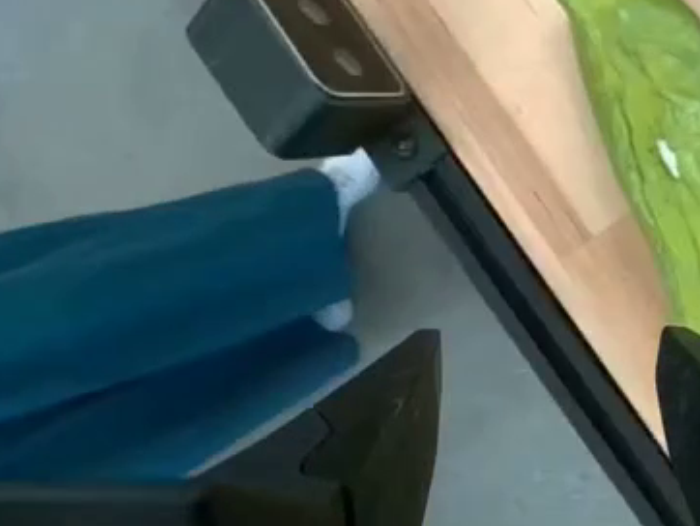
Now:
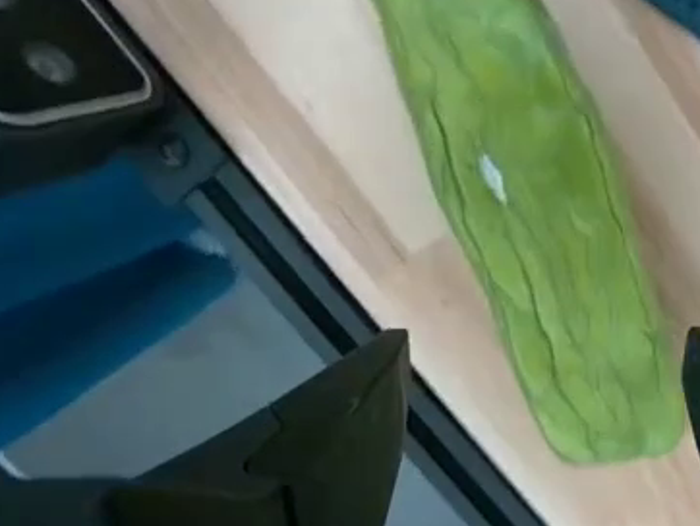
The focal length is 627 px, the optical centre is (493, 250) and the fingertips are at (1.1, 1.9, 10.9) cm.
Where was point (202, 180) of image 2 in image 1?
[424, 170]
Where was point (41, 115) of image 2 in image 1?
[348, 93]
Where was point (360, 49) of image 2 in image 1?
[563, 63]
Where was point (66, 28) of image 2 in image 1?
[355, 42]
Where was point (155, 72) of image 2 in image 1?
[403, 82]
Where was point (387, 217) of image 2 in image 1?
[574, 201]
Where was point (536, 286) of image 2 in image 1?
out of view
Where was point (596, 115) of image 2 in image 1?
out of view
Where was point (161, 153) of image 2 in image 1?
[396, 147]
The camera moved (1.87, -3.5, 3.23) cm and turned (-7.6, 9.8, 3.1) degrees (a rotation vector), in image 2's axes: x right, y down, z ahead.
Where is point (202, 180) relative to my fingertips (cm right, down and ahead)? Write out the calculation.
In image 1: (424, 170)
Lens distortion: small
Without the rotation = (424, 170) rotated by (7.6, -9.8, -3.1) degrees = (302, 86)
Shift in x = 302 - 202 = 100 px
Pixels from centre = 302 - 493 = -191 px
Depth = (focal length * move right - pixels from centre * move ahead) / shift = (627 * 1.87 - (-191) * 3.23) / 100 = (1172.49 - (-616.93)) / 100 = 1789.42 / 100 = 17.9 cm
Right of the camera = (x - centre x) * depth / focal length = (202 - 493) * 17.9 / 627 = -8.3 cm
Down from the camera = (y - centre y) * depth / focal length = (180 - 250) * 17.9 / 627 = -2.0 cm
Offset = (right, down, depth) - fingertips = (-8.3, -2.0, 17.9) - (1.1, 1.9, 10.9) = (-9.4, -3.9, 7.0) cm
Between the fingers? no
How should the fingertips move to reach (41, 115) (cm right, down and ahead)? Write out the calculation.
In image 1: (348, 93)
Lens distortion: small
Without the rotation = (348, 93) rotated by (7.6, -9.8, -3.1) degrees = (208, 1)
Shift in x = 208 - 41 = 167 px
Pixels from centre = 208 - 493 = -285 px
Depth = (focal length * move right - pixels from centre * move ahead) / shift = (627 * 1.87 - (-285) * 3.23) / 167 = (1172.49 - (-920.55)) / 167 = 2093.04 / 167 = 12.5 cm
Right of the camera = (x - centre x) * depth / focal length = (41 - 493) * 12.5 / 627 = -9.0 cm
Down from the camera = (y - centre y) * depth / focal length = (115 - 250) * 12.5 / 627 = -2.7 cm
Offset = (right, down, depth) - fingertips = (-9.0, -2.7, 12.5) - (1.1, 1.9, 10.9) = (-10.1, -4.6, 1.6) cm
Between the fingers? no
